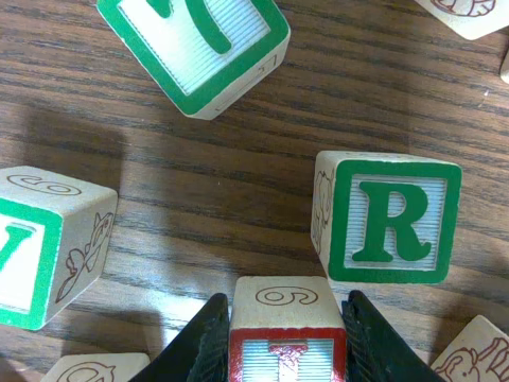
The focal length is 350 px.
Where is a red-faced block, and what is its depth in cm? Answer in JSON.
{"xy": [288, 330], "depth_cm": 7.7}
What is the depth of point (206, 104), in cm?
7.4
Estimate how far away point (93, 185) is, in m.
0.103
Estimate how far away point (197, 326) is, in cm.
7.4
